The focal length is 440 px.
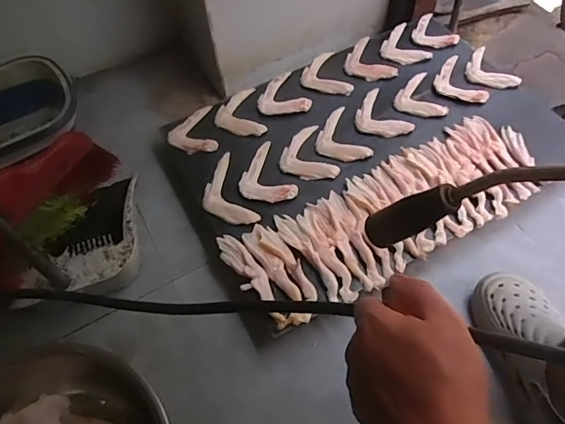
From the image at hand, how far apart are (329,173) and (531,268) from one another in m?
0.396

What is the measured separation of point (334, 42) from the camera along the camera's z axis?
3.598ft

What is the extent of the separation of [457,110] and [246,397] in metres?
0.669

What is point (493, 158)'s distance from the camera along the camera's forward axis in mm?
799

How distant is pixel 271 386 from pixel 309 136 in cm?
46.4

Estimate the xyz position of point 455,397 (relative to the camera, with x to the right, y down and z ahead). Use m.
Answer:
(0.097, 0.104, 0.248)

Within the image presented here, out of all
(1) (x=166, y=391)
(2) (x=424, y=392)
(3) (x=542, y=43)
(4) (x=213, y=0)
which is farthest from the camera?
(3) (x=542, y=43)

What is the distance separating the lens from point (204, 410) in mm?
633

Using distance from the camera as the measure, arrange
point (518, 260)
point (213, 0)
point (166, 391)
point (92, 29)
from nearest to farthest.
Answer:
point (166, 391) → point (518, 260) → point (213, 0) → point (92, 29)

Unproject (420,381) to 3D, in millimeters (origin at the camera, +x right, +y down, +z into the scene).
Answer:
(80, 98, 255)

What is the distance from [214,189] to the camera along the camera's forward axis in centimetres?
79.7

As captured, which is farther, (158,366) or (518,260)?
(518,260)

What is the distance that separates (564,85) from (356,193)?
27.42 inches

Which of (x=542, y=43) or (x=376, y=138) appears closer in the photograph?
(x=376, y=138)

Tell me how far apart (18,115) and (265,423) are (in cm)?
80.6

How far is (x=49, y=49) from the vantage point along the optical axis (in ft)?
3.428

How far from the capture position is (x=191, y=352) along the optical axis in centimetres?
68.7

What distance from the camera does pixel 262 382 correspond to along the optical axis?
67.6cm

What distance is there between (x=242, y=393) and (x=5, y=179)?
1.482ft

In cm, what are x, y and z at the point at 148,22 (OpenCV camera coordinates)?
(-33.4, -47.2, 109.6)

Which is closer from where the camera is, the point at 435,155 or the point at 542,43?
the point at 435,155

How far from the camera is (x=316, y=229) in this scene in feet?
2.424

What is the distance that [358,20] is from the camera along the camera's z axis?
107.5cm
